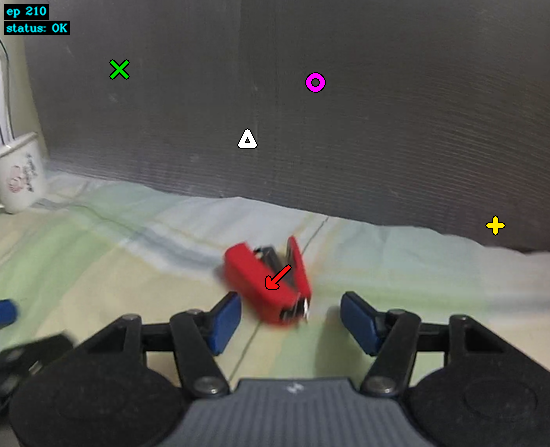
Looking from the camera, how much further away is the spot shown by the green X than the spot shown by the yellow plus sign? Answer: The gap is 4.4cm.
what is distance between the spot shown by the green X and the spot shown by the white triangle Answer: Somewhere around 17.6cm.
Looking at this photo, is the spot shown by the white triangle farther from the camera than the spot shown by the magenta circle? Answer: Yes
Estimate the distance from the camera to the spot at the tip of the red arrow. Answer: 13.3cm or so.
